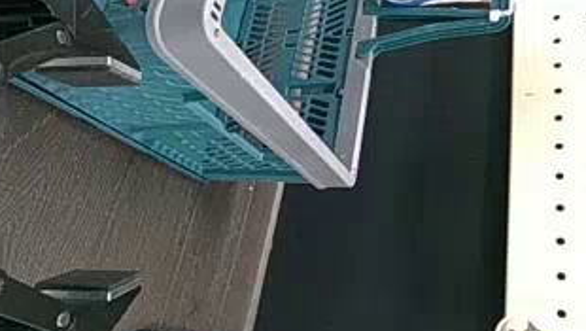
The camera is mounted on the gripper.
Query: Say the depth of the basket seen at column 254, row 97. Use millimetres. Reply in plain English.
Result: Estimated at 144 millimetres.
Query: What's the distance from my viewpoint to the spot at column 252, row 95? Use millimetres. Reply in plain English.
Result: About 142 millimetres.
Query: distance camera the spot at column 375, row 301
Use millimetres. Reply in plain English.
Result: I'd estimate 377 millimetres.
Query: From where the camera is, is the spot at column 320, row 207 the more distant one compared to the spot at column 437, row 260?
Result: Yes.
Query: Let me check the distance from the basket seen at column 254, row 97 to the spot at column 390, row 254. Use millimetres. Reply in plain English.
Result: About 289 millimetres.
Query: distance the spot at column 437, row 260 and the spot at column 375, row 301
Use millimetres. Reply in plain English.
Result: approx 70 millimetres
Query: What distance separates the spot at column 390, row 254 from the camera? Use millimetres. Reply in plain English.
Result: 389 millimetres from the camera.
Query: Checking: how far is the spot at column 320, row 207 from the spot at column 450, row 207? Use millimetres. Reply in plain English.
Result: About 134 millimetres.
